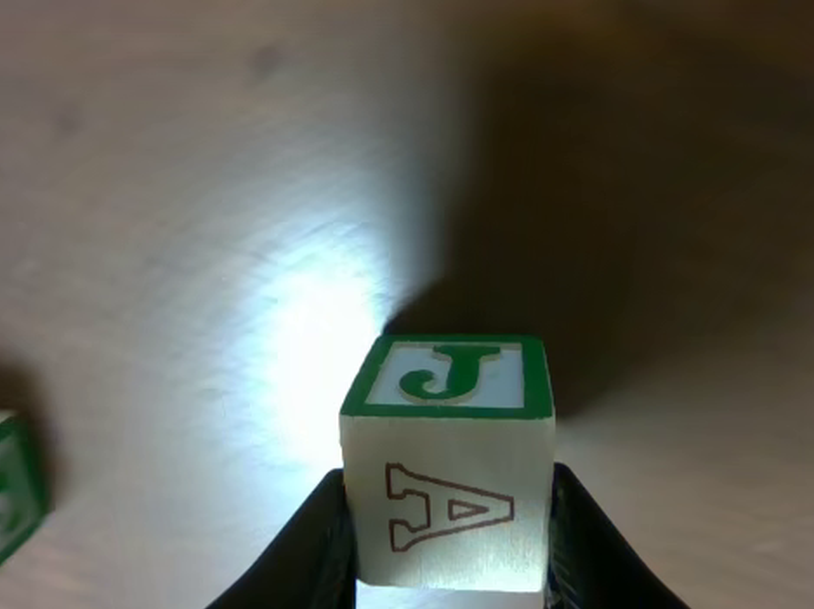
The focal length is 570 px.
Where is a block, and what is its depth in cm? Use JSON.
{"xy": [446, 413], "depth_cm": 7.6}
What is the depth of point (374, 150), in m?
0.092
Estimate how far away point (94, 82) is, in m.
0.093
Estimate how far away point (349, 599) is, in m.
0.086
